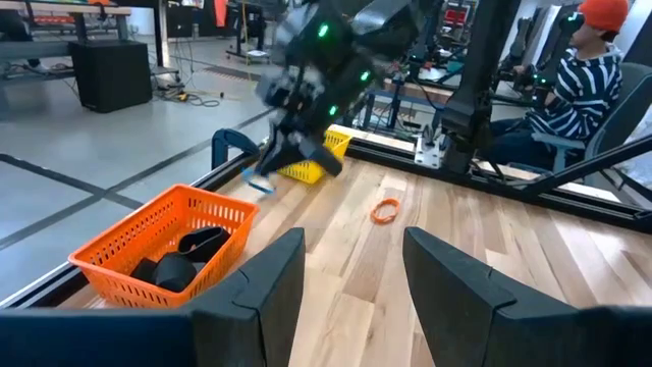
distance, fingertips to the red-orange basket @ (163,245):
34.2cm
